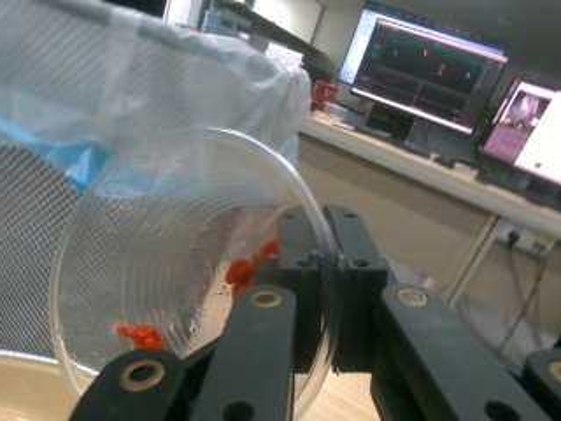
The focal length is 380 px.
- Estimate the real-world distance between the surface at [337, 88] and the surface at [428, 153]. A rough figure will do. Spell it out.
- fifty-four centimetres
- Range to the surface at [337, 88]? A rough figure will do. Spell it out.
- one hundred eighty-three centimetres
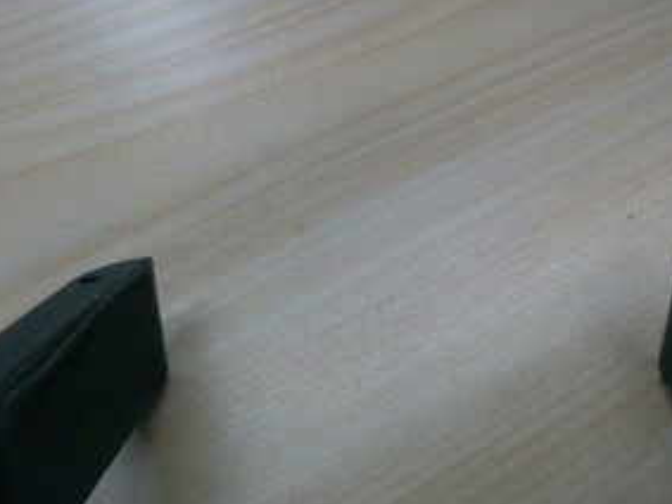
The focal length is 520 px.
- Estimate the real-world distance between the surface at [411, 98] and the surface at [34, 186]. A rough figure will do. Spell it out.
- nine centimetres
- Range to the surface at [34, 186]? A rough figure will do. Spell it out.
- twelve centimetres
